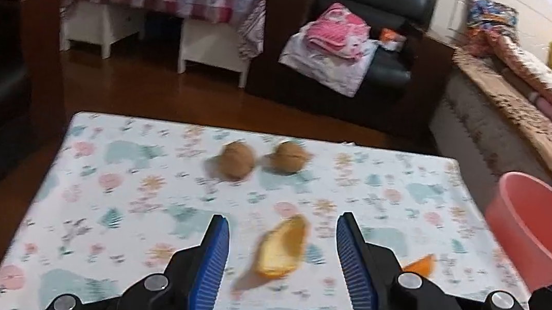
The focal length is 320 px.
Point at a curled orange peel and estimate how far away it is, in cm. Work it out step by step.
Position in the image: (280, 250)
Endpoints: (260, 241), (305, 251)
Span in pixels = √((305 - 260)² + (251 - 241)²) = 46 px
True span ≈ 3.8 cm
Depth = focal length · true span / span in pixels = 320 · 3.8 / 46 = 26.4 cm
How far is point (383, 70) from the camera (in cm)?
139.1
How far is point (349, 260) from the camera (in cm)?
10.2
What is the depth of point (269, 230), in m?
0.278
